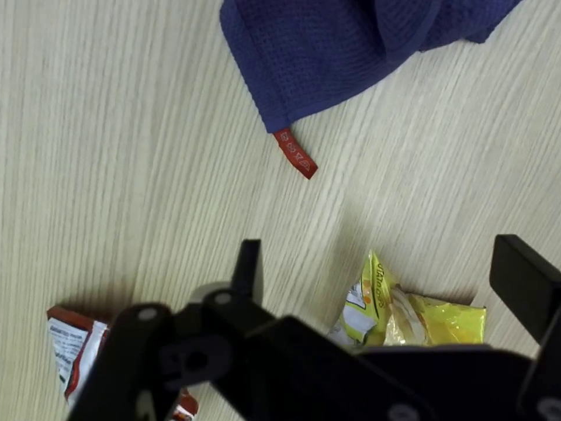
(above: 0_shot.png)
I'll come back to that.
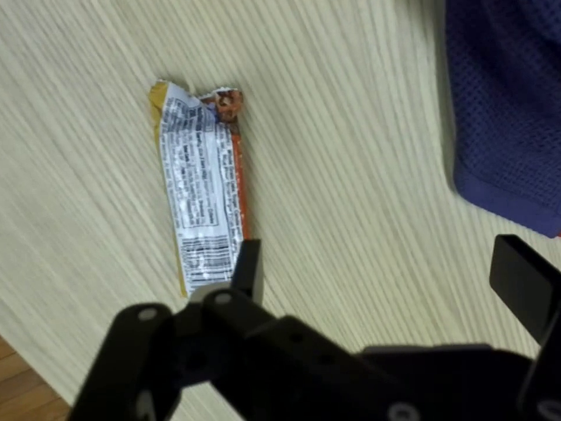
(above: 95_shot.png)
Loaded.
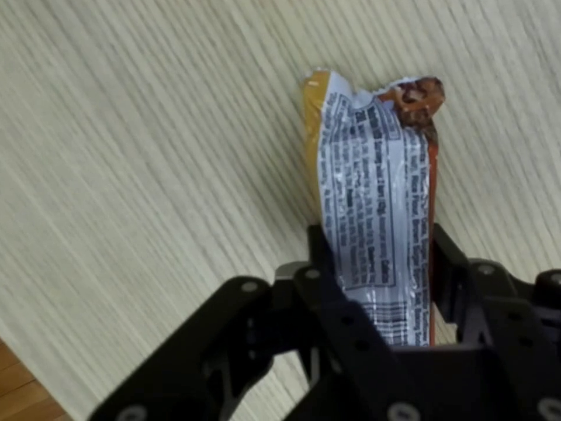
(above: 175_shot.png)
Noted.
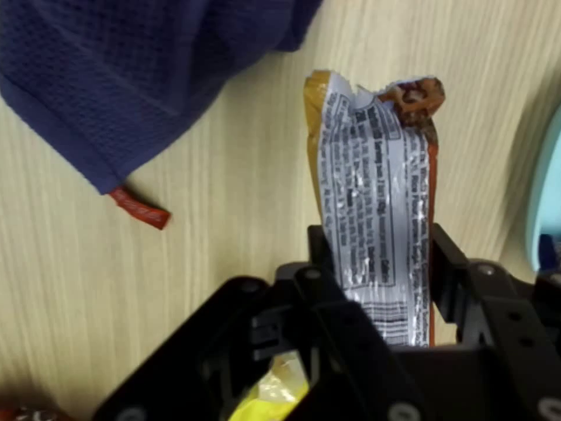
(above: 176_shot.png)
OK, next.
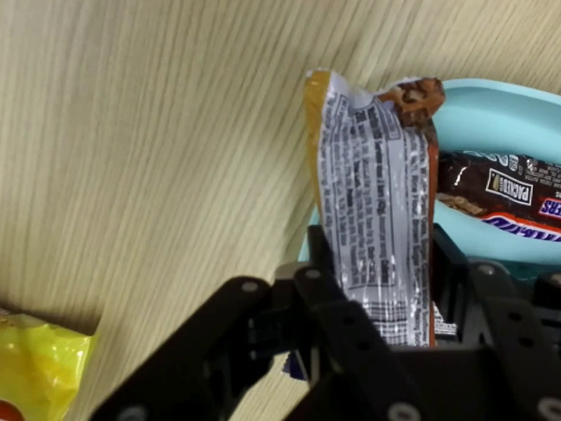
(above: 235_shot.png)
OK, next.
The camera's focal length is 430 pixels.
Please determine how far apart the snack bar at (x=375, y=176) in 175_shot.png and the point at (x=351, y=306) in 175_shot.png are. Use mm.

54 mm.

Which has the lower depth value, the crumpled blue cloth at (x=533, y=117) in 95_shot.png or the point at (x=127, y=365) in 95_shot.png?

The point at (x=127, y=365) in 95_shot.png.

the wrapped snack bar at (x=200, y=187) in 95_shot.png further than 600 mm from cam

Nope.

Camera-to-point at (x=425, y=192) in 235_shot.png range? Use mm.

143 mm.

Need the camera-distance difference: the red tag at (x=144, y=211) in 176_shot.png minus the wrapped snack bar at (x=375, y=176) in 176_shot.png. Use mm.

143 mm.

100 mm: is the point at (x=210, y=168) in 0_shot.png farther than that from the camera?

Yep.

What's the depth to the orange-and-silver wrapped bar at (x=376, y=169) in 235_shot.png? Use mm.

142 mm.

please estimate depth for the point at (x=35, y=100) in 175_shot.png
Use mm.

167 mm.

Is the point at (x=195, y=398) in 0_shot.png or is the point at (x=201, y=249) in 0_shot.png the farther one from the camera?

The point at (x=195, y=398) in 0_shot.png.

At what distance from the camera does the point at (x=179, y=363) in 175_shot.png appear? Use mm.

92 mm.

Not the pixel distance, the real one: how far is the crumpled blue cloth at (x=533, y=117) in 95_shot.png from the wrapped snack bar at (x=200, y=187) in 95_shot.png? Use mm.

193 mm.

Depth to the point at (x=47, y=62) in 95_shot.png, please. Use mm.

222 mm.

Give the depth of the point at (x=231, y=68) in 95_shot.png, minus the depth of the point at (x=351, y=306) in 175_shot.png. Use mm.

127 mm.

